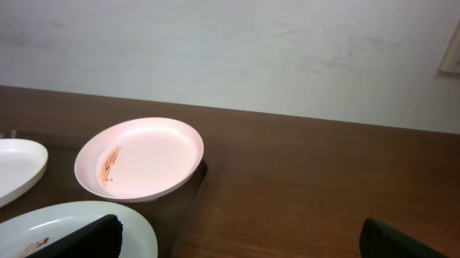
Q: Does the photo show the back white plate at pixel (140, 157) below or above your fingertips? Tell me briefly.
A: In the photo, the back white plate at pixel (140, 157) is above the fingertips.
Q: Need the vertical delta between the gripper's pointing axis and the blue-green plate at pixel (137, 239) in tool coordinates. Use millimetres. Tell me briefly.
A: Should be 143 millimeters down.
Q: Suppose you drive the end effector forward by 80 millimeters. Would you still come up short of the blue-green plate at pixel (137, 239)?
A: Yes
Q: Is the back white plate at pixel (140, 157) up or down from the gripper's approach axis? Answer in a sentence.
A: It's down in the gripper's frame.
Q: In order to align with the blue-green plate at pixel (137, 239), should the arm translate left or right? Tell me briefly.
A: The blue-green plate at pixel (137, 239)? left.
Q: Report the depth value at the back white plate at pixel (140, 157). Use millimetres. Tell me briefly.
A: Estimated at 409 millimeters.
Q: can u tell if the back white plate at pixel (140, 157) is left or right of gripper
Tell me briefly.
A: left
